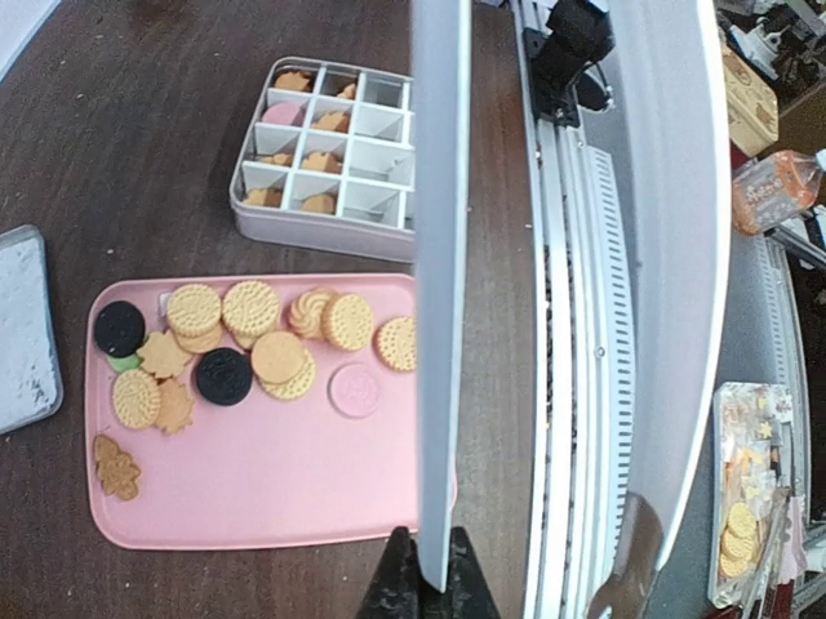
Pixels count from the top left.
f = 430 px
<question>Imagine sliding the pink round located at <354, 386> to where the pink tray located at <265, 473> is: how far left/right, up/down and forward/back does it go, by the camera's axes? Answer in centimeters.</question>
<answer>Left by 6.9 cm, down by 6.8 cm and back by 3.5 cm.</answer>
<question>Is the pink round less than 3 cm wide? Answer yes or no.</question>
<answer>No.</answer>
